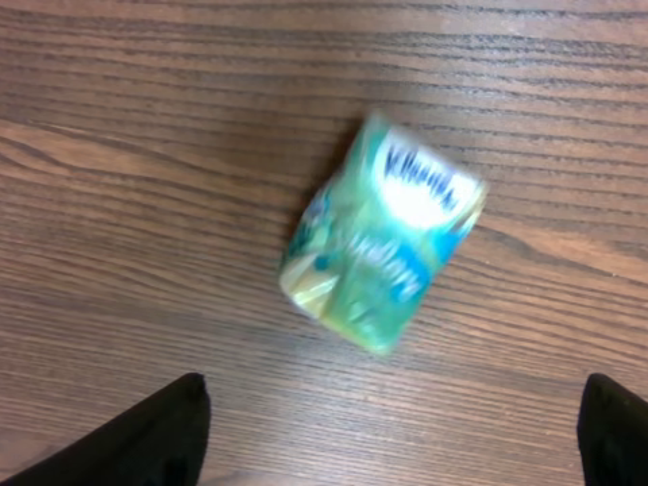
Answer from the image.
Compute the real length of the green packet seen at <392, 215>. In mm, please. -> 74mm
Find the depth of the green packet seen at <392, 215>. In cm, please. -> 15cm
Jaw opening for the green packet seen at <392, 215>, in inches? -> 2in
